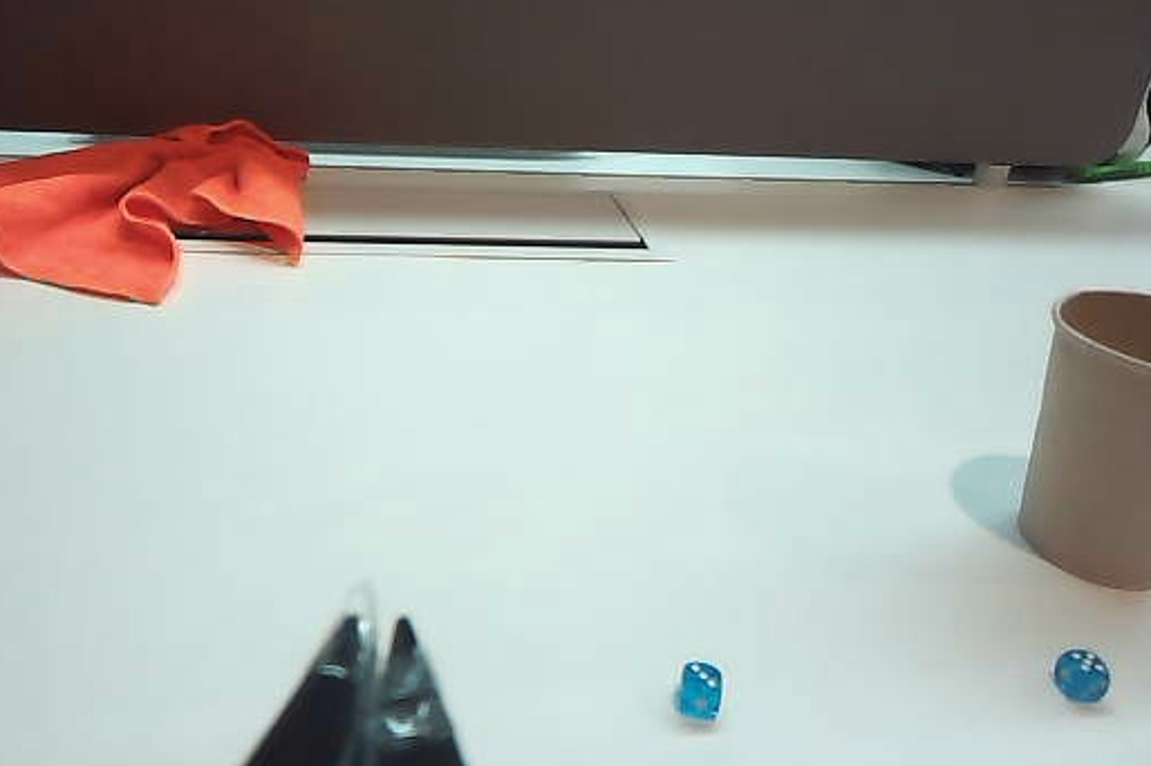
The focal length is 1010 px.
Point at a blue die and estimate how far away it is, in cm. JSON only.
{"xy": [699, 697], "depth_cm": 30.6}
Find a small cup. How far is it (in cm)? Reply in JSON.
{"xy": [1096, 484], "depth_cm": 36.8}
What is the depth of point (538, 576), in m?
0.36
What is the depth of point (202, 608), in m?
0.34
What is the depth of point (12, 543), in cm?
35.7
